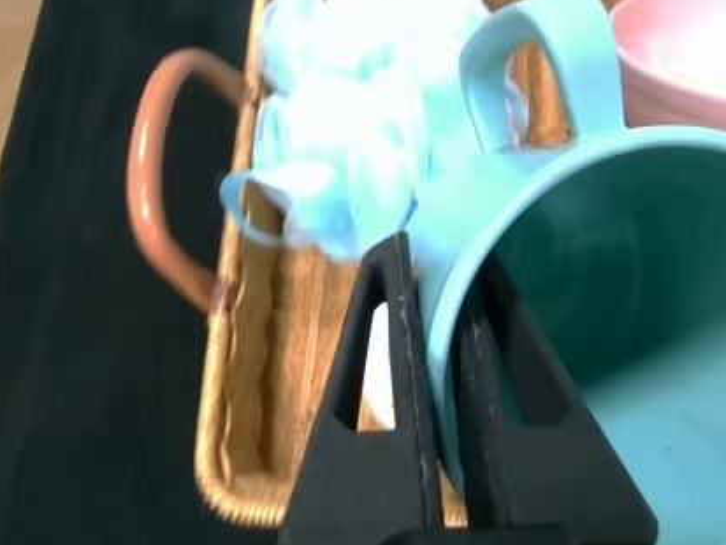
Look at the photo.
Prompt: What's the z-distance of the point at <463, 34> from the camera?
[A] 4.7 in
[B] 19.4 in
[C] 2.3 in
[D] 9.6 in
Response: [D] 9.6 in

Prompt: Of the two, the point at <238, 180> and the point at <111, 503>, which is closest to the camera?
[A] the point at <111, 503>
[B] the point at <238, 180>
Response: [B] the point at <238, 180>

Prompt: Estimate the distance that separates the point at <315, 262> and the point at <69, 282>.
[A] 9.3 in
[B] 14.1 in
[C] 21.5 in
[D] 6.1 in
Response: [D] 6.1 in

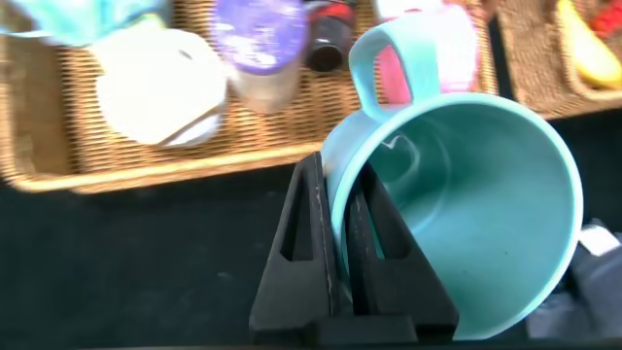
Prompt: What's the z-distance of the mug near <486, 214> from the camera?
[A] 1.2 in
[B] 5.5 in
[C] 11.9 in
[D] 2.5 in
Response: [B] 5.5 in

Prompt: Of the two, the point at <580, 296> and the point at <109, 57>, which is closest to the camera?
[A] the point at <109, 57>
[B] the point at <580, 296>
Response: [A] the point at <109, 57>

Prompt: Estimate the distance that separates the point at <139, 268> and the mug near <486, 214>.
[A] 11.6 in
[B] 37.8 in
[C] 6.4 in
[D] 21.0 in
Response: [A] 11.6 in

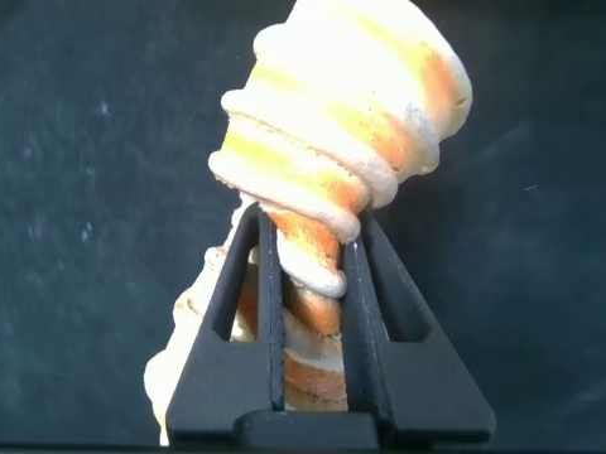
Prompt: What's the z-distance of the roll near <346, 114> from the camera?
[A] 3.9 in
[B] 1.9 in
Response: [A] 3.9 in

Prompt: Of the two, the point at <429, 178> and the point at <328, 121>, which is closest to the camera?
[A] the point at <429, 178>
[B] the point at <328, 121>
Response: [B] the point at <328, 121>

Prompt: Estimate the distance that separates the roll near <346, 114> and the point at <429, 178>.
[A] 1.5 in
[B] 2.3 in
[C] 5.4 in
[D] 3.5 in
Response: [C] 5.4 in

